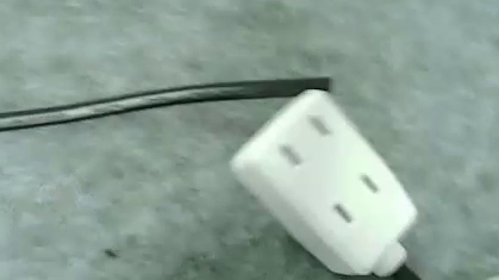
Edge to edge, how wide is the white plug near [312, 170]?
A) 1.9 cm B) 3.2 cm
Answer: B
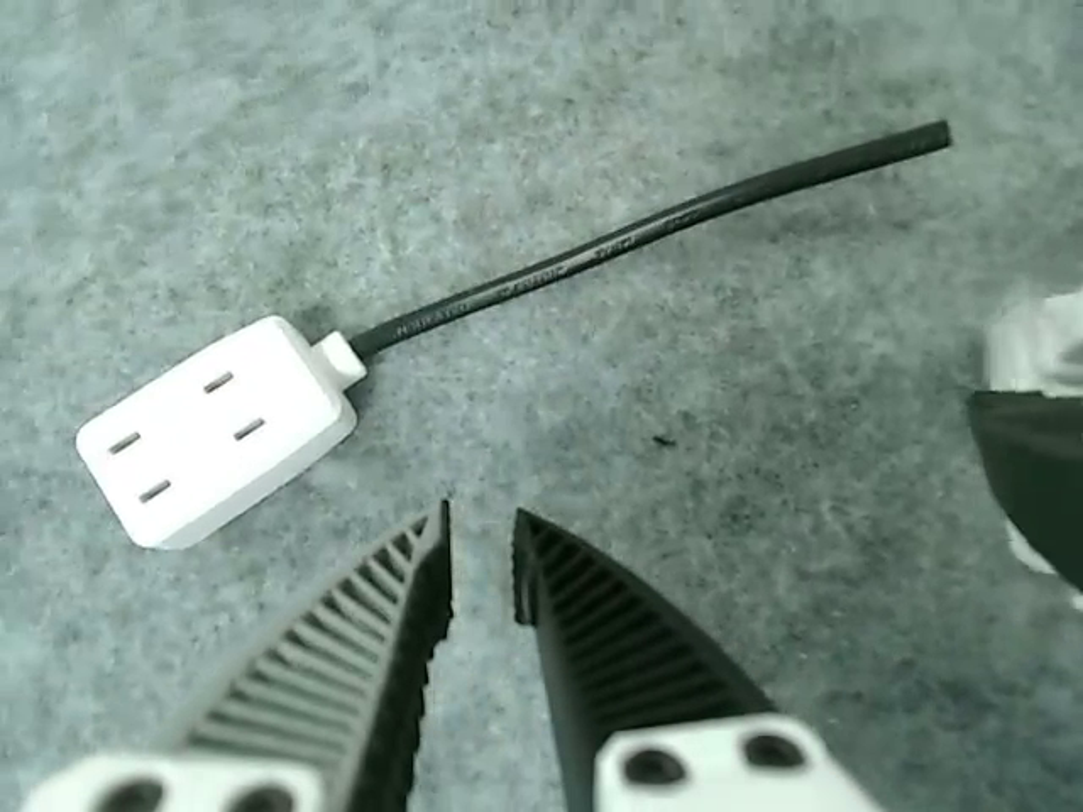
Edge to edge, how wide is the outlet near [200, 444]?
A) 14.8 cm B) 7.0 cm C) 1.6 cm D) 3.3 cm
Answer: D
